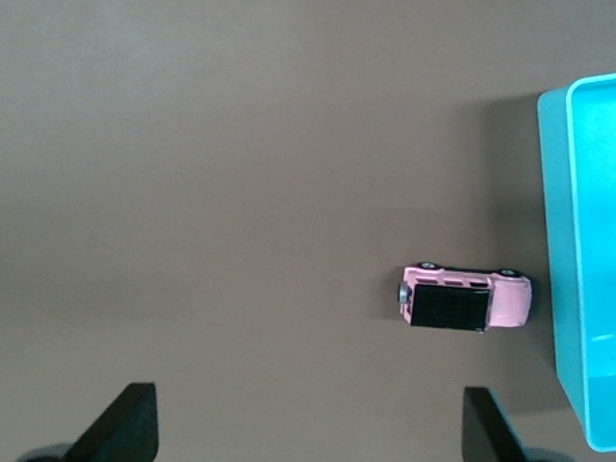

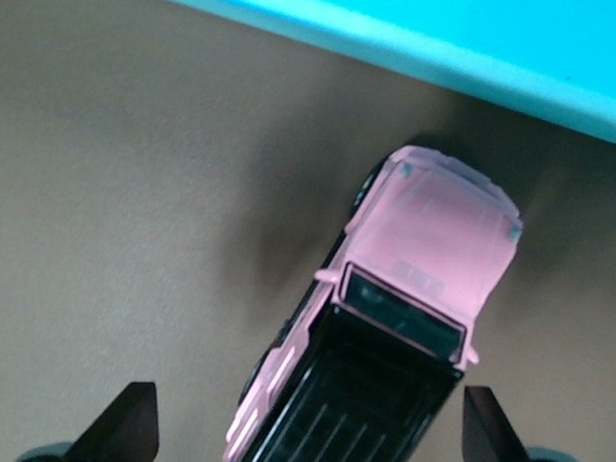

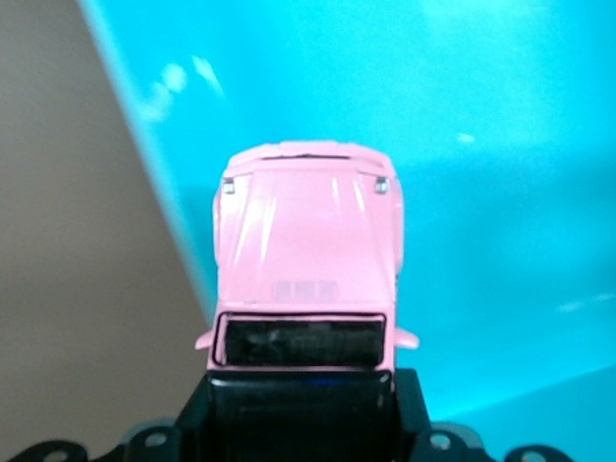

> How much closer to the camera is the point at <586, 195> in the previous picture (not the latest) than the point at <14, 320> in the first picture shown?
0.40 m.
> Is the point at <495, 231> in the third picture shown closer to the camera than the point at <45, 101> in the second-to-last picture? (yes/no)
No.
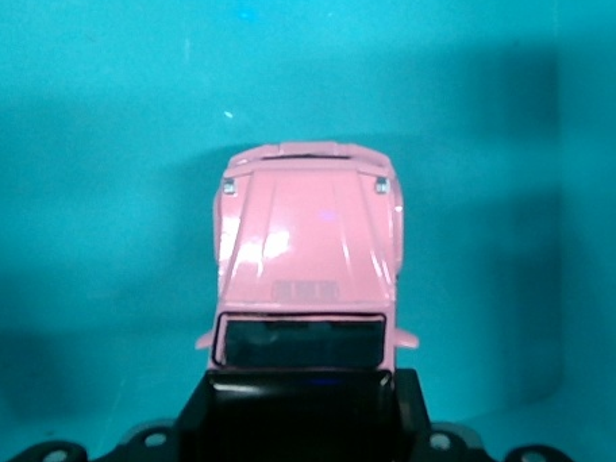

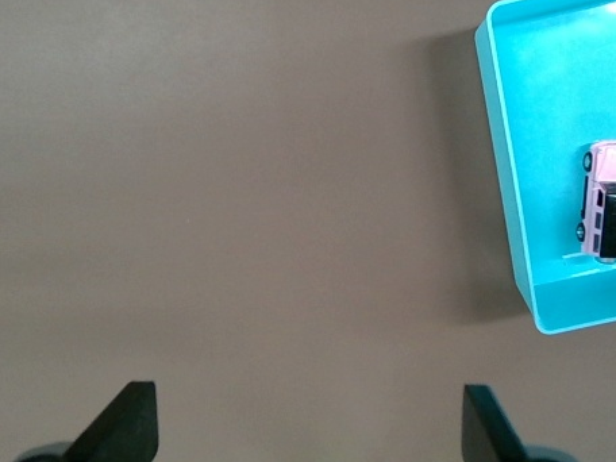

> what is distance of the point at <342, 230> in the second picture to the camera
Approximately 0.19 m.
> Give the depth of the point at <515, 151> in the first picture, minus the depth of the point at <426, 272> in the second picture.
0.34 m.
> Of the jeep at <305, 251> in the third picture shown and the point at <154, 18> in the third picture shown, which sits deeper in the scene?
The point at <154, 18> in the third picture shown.
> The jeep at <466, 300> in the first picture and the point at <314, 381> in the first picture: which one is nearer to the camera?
The jeep at <466, 300> in the first picture.
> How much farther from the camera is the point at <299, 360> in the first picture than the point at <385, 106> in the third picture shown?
0.29 m.
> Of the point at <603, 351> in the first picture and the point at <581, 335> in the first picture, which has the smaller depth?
The point at <581, 335> in the first picture.
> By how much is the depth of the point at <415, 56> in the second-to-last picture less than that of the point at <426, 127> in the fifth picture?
0.39 m.
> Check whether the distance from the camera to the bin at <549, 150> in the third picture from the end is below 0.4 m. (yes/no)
Yes.
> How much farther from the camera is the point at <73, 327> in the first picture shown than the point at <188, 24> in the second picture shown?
0.40 m.
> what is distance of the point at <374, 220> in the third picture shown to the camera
Approximately 0.14 m.
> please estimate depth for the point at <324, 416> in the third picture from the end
Approximately 0.13 m.
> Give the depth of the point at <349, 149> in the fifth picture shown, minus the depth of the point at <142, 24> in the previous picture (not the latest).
0.41 m.
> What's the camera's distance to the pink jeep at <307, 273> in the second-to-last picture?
Approximately 0.15 m.
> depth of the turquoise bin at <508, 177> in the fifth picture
Approximately 0.51 m.
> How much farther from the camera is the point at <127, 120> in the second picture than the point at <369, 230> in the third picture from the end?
0.05 m.
